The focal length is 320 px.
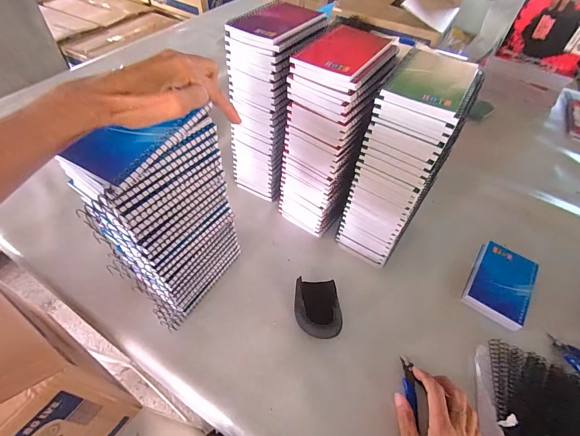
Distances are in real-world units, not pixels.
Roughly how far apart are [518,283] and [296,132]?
411 mm

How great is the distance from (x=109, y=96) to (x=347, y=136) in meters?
0.262

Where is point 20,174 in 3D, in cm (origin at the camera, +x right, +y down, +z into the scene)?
(-20.3, -3.3, 24.2)

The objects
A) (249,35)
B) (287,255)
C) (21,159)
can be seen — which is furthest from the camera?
(287,255)

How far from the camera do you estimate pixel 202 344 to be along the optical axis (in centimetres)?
45.2

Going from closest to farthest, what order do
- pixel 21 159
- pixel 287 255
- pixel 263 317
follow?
pixel 21 159
pixel 263 317
pixel 287 255

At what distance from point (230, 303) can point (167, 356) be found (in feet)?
0.362

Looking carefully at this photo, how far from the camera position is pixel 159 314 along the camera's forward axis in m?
0.414

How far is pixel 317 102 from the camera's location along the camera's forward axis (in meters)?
0.393

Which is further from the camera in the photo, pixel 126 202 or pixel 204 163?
pixel 204 163

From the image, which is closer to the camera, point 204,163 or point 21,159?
point 21,159

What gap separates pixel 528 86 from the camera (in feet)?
2.658

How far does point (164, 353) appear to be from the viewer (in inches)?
17.10

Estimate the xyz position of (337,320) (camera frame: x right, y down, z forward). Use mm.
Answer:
(66, 143, 448)

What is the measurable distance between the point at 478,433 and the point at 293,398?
21.7cm

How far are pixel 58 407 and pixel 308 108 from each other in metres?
0.478

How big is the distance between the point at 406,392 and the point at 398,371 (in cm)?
2.6

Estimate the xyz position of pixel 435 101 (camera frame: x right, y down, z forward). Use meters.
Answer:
(0.153, -0.123, 0.338)

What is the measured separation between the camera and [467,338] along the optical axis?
1.509 feet

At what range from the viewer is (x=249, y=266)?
1.702 feet

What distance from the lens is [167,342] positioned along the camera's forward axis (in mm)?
447

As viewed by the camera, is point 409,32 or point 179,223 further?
point 409,32

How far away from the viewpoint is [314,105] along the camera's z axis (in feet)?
1.309
